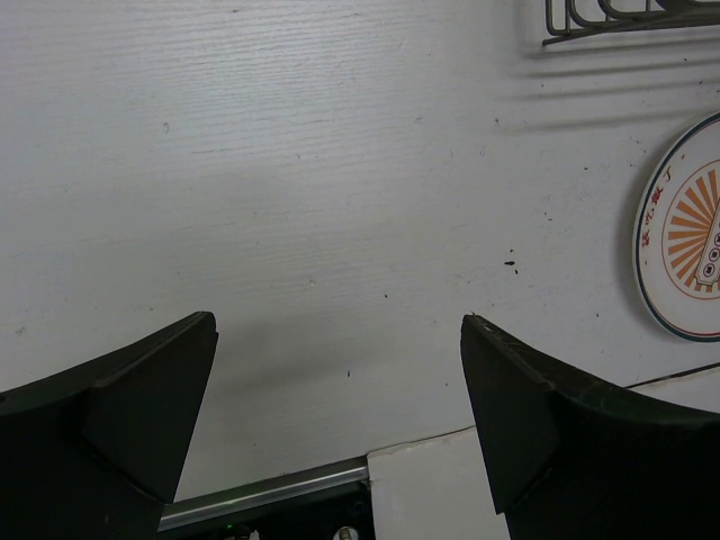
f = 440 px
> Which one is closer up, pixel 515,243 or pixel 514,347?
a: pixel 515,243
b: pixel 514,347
b: pixel 514,347
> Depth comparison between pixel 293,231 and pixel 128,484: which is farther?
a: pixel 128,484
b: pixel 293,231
b: pixel 293,231
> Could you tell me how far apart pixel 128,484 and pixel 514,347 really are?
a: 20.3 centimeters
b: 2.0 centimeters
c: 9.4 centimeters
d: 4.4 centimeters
c: 9.4 centimeters
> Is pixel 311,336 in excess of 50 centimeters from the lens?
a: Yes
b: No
b: No
